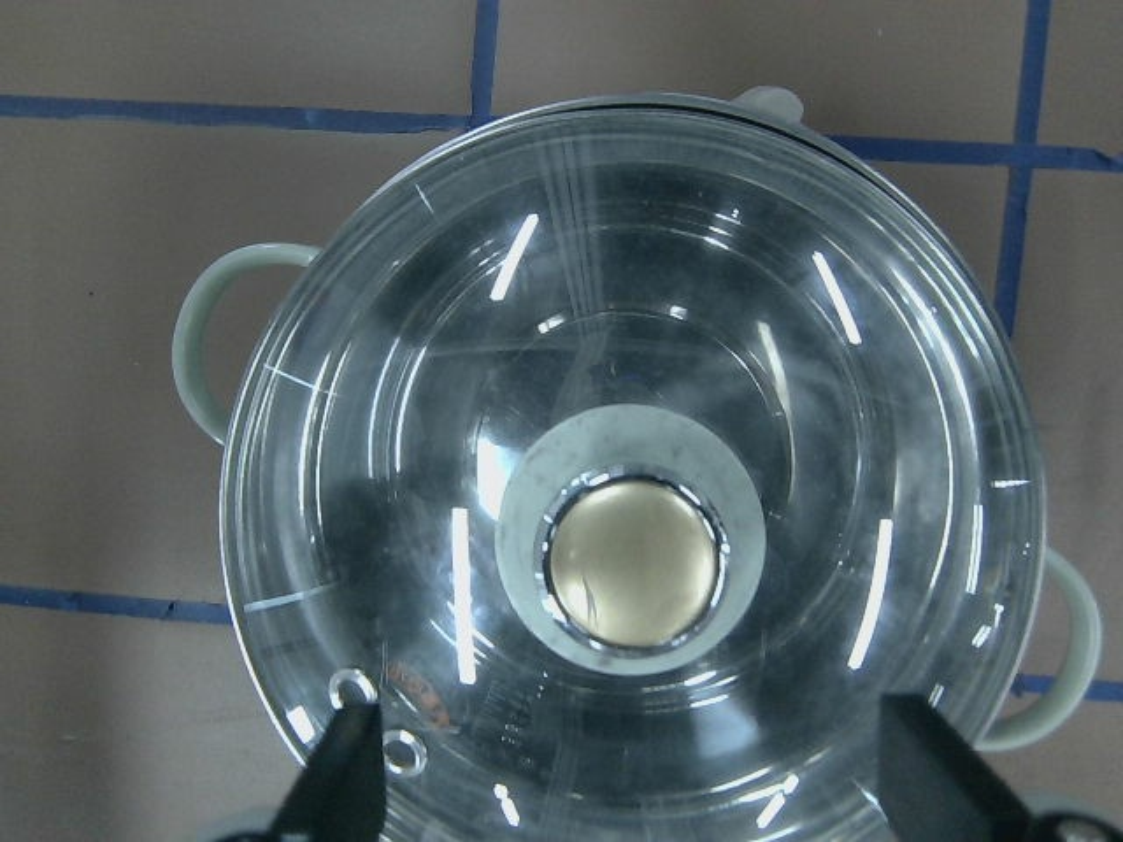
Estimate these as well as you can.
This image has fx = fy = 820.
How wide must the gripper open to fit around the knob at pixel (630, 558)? Best guess: 68 millimeters.
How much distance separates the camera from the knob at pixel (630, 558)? It's about 184 millimeters away.
